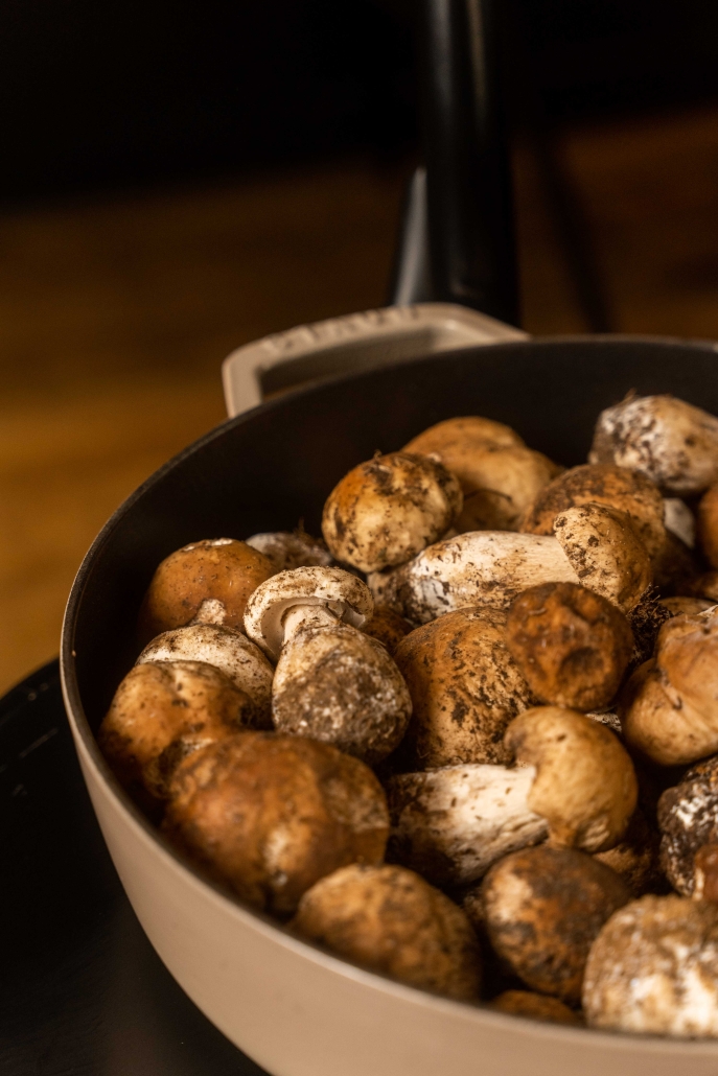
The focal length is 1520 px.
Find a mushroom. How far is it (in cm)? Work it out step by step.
Position in the image: (523, 566)
Opposite edges: (371, 587), (643, 546)
Apparent span = √((643 - 371)² + (587 - 546)²) = 275 px
Actual span ≈ 7.4 cm
Distance from the camera = focal length · actual span / apparent span = 1520 · 7.4 / 275 = 40.9 cm
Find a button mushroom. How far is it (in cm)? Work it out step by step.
Position in the image: (514, 799)
Opposite edges: (390, 840), (629, 761)
Apparent span = √((629 - 390)² + (840 - 761)²) = 252 px
Actual span ≈ 5.8 cm
Distance from the camera = focal length · actual span / apparent span = 1520 · 5.8 / 252 = 35.0 cm
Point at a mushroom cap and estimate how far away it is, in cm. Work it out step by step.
Position in the image: (275, 816)
Opposite edges: (167, 810), (387, 820)
Apparent span = √((387 - 167)² + (820 - 810)²) = 220 px
Actual span ≈ 4.7 cm
Distance from the camera = focal length · actual span / apparent span = 1520 · 4.7 / 220 = 32.5 cm
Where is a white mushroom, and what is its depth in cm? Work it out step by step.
Position in the image: (328, 661)
Opposite edges: (281, 574), (380, 758)
Apparent span = √((380 - 281)² + (758 - 574)²) = 209 px
Actual span ≈ 5.0 cm
Distance from the camera = focal length · actual span / apparent span = 1520 · 5.0 / 209 = 36.4 cm
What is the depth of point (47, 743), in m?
0.45
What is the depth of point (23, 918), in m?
0.39
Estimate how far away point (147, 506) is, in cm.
43.6
